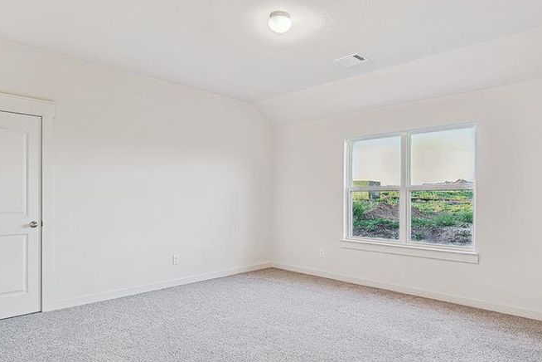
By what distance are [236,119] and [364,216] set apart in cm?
234

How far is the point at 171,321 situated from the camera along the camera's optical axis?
348 cm

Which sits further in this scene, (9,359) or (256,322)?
(256,322)

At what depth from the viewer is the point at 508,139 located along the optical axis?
3.62 metres

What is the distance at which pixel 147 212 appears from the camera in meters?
4.66

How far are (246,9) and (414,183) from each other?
2.80 m

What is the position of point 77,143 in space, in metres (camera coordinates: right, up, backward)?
(-2.02, 0.39, -4.16)

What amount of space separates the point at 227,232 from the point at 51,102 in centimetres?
263

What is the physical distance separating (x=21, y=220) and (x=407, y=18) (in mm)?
3941

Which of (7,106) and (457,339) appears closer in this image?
(457,339)

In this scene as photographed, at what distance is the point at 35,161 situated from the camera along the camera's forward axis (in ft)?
12.7

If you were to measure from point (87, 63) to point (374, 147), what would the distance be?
3493mm

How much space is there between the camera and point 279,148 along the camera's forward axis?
6028 millimetres

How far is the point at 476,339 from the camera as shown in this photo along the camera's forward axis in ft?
9.36

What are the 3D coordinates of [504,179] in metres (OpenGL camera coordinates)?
(2.38, 0.01, -3.63)

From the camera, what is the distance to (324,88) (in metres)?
4.83

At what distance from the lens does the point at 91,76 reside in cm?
426

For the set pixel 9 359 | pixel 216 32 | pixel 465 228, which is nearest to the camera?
pixel 9 359

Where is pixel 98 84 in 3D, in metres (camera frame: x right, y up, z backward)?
(-1.86, 1.04, -4.31)

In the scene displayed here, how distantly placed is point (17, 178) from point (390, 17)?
12.0 ft

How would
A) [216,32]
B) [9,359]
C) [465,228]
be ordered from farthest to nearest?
[465,228] → [216,32] → [9,359]

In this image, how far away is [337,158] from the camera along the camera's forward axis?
5.24 metres

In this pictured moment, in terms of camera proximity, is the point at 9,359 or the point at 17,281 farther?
the point at 17,281
